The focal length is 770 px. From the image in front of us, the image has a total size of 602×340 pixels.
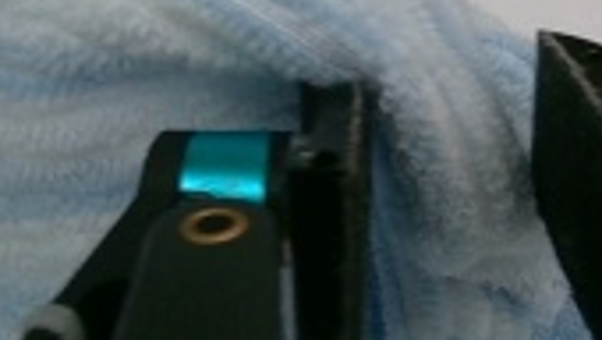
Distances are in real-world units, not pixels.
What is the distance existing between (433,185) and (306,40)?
2.5 cm

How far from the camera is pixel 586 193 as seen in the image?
8.4 centimetres

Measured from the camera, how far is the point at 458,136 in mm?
102

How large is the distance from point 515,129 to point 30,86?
0.072 m

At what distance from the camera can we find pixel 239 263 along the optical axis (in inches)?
2.57

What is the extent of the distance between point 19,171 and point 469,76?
70 mm

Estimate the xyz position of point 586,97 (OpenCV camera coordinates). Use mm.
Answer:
(32, -8, 84)

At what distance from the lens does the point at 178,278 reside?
0.064 m

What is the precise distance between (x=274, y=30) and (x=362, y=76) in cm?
1.4

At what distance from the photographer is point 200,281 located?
0.208 feet

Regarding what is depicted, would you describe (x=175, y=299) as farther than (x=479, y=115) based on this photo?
No

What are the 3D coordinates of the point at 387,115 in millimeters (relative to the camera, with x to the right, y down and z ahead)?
(11, -7, 98)

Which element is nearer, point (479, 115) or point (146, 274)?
point (146, 274)

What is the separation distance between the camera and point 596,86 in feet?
0.279

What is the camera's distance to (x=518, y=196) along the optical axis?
110 mm

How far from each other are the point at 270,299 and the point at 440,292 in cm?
5.5

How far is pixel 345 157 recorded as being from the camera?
0.252ft

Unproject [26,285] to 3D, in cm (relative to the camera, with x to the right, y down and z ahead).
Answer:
(-4.2, 1.7, 12.7)

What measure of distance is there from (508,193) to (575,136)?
0.072 feet

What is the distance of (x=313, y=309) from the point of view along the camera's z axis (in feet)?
0.263
